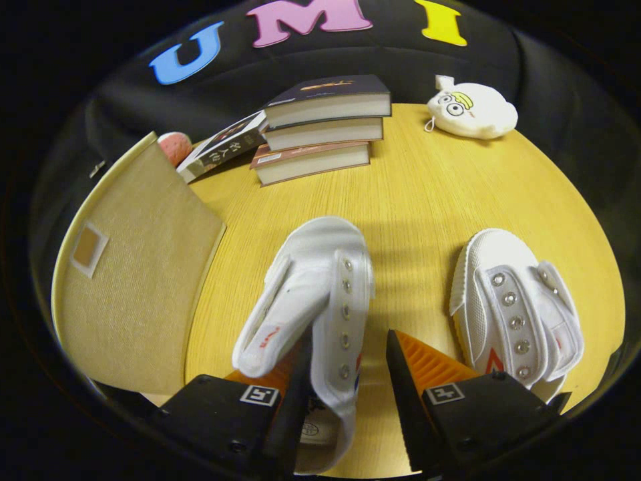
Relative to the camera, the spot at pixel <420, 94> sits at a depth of 0.49 m.
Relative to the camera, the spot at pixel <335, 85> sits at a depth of 0.26 m.
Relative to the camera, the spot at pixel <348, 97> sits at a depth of 0.20 m.
